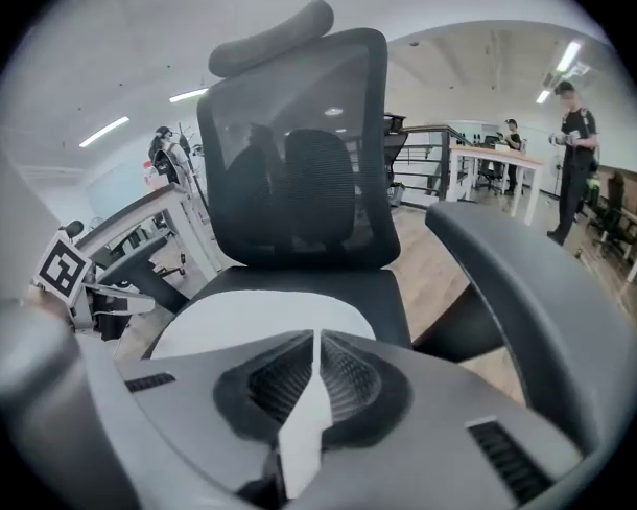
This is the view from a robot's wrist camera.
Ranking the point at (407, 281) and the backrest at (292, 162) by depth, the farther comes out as the point at (407, 281).
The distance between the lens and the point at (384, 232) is 29.7 cm.
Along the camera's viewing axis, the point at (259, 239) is 38.1 cm out.
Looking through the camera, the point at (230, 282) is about 38.3 cm away.
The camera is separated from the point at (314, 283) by 34.6 cm.
